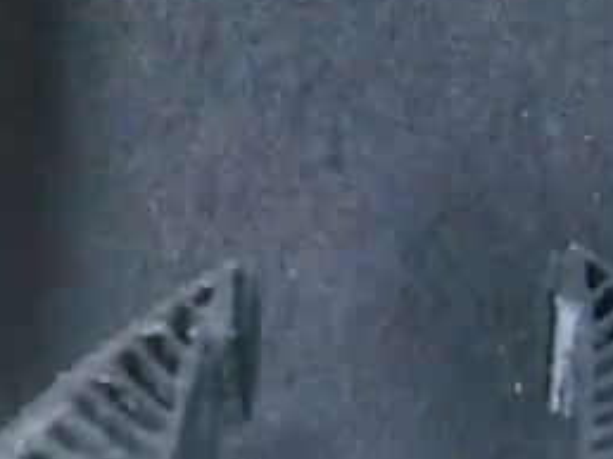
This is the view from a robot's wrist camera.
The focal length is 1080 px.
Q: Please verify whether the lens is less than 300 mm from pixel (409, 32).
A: yes
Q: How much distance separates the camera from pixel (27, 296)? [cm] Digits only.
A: 17.8
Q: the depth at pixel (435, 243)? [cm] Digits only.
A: 17.7
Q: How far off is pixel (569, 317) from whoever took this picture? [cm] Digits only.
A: 12.4
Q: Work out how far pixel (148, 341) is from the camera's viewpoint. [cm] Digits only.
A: 12.0
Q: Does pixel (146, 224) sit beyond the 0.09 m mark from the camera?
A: yes
